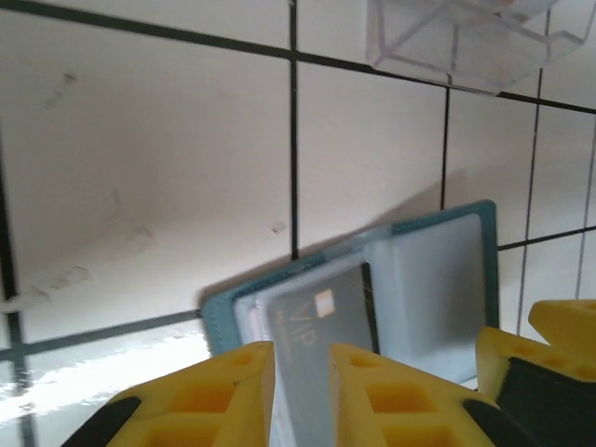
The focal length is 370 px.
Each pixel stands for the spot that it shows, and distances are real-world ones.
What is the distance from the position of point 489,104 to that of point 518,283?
0.134 meters

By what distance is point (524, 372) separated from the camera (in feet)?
0.465

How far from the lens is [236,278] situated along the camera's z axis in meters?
0.148

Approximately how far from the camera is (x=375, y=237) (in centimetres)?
18.2

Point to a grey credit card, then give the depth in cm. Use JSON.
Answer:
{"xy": [313, 322], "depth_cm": 16.1}

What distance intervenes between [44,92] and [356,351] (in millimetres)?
113

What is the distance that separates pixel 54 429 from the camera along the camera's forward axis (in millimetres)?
119

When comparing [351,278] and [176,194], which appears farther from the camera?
[351,278]

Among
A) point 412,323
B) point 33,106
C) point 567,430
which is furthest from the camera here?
point 412,323

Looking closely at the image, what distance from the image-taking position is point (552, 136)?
0.886ft

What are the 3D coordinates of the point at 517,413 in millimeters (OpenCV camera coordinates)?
(89, 75, 147)

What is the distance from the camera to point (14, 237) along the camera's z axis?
0.108m

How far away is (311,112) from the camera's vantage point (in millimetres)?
157

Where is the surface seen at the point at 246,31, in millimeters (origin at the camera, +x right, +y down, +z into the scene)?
(-19, -73, 137)

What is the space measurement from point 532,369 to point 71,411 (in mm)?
167

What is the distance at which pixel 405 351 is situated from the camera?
187 millimetres

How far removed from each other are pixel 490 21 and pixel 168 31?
0.168 m

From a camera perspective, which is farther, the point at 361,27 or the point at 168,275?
the point at 361,27
